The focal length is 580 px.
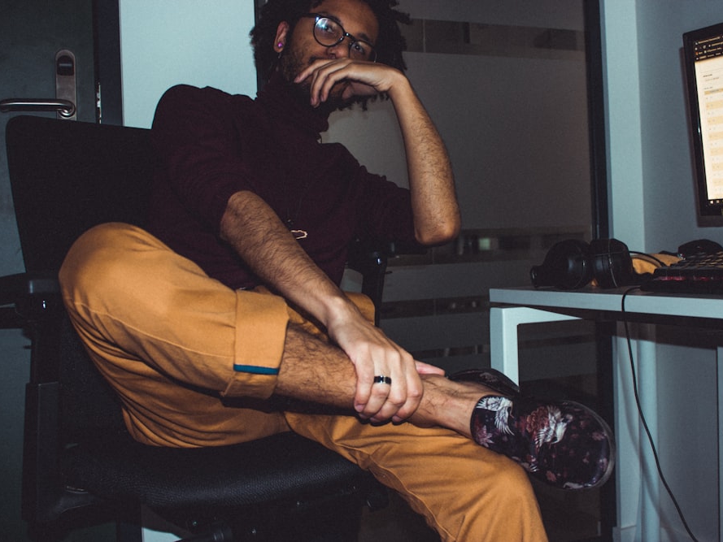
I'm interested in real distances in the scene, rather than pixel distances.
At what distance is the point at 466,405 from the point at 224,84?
1.21 meters

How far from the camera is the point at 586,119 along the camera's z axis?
206cm

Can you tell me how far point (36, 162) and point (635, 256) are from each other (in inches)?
48.2

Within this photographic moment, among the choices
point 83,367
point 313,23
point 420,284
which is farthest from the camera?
point 420,284

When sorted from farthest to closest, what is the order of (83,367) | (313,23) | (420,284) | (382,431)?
1. (420,284)
2. (313,23)
3. (83,367)
4. (382,431)

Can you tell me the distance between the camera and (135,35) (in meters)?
1.53

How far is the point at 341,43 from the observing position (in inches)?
53.3

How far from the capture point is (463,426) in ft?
2.58

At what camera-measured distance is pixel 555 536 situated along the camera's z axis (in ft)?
6.02

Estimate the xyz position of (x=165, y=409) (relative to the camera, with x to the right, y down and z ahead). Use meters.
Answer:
(-0.27, 0.19, 0.81)

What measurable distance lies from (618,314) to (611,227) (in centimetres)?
49

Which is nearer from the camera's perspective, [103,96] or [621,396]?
[103,96]

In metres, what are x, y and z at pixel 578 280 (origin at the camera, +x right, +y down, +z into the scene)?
(0.45, 0.02, 1.19)

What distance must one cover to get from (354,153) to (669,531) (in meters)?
1.53

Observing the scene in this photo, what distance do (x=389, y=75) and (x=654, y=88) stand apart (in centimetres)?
112

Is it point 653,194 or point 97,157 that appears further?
point 653,194

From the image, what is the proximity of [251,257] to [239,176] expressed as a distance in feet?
0.59

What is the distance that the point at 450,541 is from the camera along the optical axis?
0.77m

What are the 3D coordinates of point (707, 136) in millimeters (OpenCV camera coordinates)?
(767, -299, 1258)

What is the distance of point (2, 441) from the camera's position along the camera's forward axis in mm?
1502

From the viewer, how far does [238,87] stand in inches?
64.5

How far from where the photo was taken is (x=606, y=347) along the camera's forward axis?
1.99m

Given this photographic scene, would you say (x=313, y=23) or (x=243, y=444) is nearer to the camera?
(x=243, y=444)
